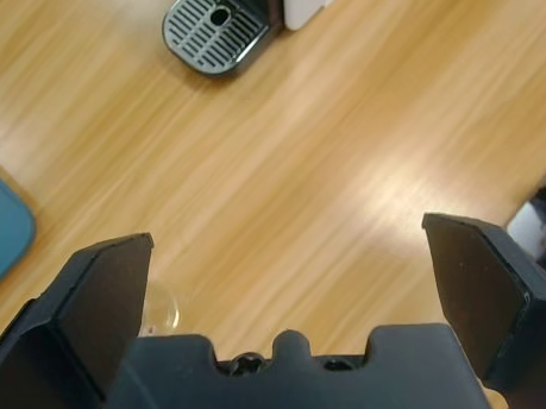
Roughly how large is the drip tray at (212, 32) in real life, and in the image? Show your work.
Actual span ≈ 8.4 cm
Edges: (175, 4), (247, 59)
Span in pixels = sqrt((247 - 175)^2 + (59 - 4)^2) = 91 px
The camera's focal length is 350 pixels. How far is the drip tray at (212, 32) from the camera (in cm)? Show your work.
Distance = focal length * actual span / span in pixels = 350 * 8.4 / 91 = 32.3 cm
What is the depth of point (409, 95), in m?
0.340
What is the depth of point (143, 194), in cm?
33.7
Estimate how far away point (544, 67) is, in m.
0.340
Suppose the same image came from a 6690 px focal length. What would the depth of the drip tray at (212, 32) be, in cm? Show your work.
Distance = focal length * actual span / span in pixels = 6690 * 8.4 / 91 = 617.5 cm
